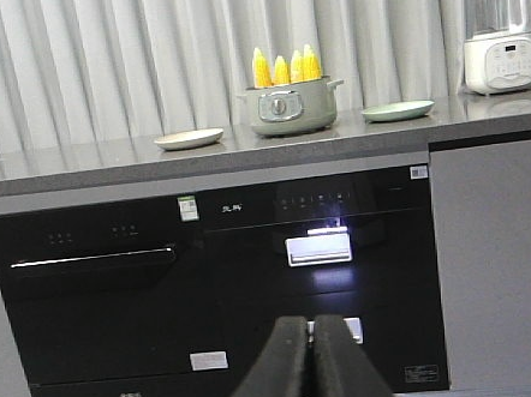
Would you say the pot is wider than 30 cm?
Nope.
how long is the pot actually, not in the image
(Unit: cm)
Around 23 cm.
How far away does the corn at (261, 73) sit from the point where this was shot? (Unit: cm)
Around 165 cm.
